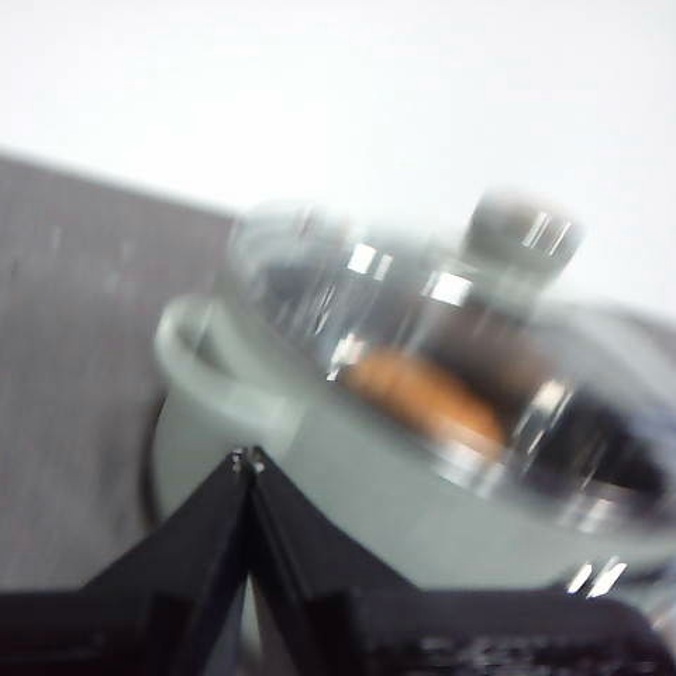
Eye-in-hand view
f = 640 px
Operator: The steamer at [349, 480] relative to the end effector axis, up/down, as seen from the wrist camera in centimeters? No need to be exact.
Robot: down 6 centimetres
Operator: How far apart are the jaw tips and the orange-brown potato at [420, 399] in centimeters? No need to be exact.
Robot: 24 centimetres
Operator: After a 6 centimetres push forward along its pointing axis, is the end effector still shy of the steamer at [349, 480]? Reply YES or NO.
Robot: YES
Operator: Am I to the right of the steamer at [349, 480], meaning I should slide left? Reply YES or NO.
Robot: NO
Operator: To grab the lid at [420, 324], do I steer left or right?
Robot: right
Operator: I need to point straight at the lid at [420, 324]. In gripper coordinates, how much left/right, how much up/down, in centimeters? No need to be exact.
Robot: right 10 centimetres, down 5 centimetres
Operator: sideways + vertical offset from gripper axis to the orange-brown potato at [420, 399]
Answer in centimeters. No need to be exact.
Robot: right 10 centimetres, down 8 centimetres
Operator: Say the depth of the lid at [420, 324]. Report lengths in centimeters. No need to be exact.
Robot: 37 centimetres
